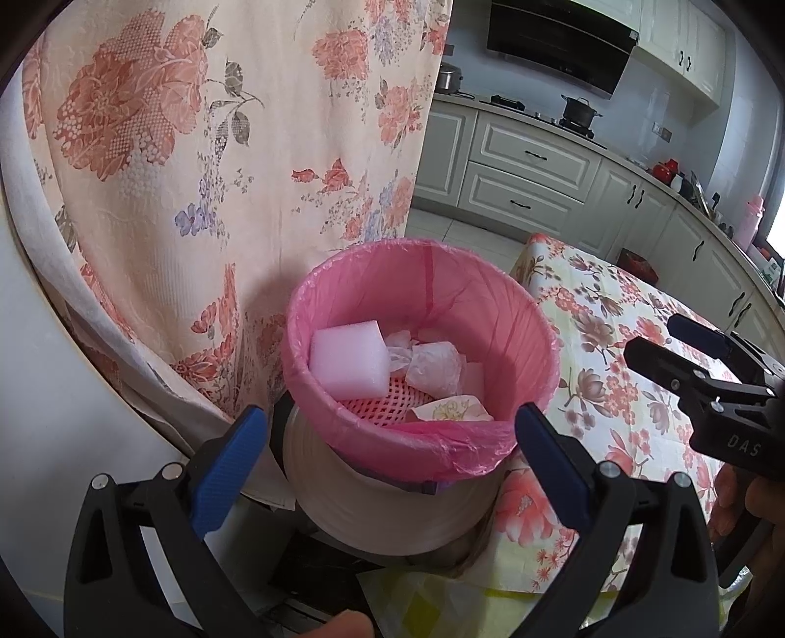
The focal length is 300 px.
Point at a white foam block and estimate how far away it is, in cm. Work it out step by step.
Location: (350, 357)
Edge pixels: (347, 325), (351, 399)
Size in the image = √((351 − 347)² + (399 − 325)²) = 74 px
Physical size ≈ 7.0 cm
Distance = focal length × physical size / size in the image = 300 × 7.0 / 74 = 28.4 cm
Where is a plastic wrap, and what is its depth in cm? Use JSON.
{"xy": [423, 286], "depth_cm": 36.7}
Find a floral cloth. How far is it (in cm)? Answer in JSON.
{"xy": [625, 419], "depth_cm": 27.5}
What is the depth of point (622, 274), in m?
0.510
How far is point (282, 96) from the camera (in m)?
0.203
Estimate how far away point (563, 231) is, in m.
1.562
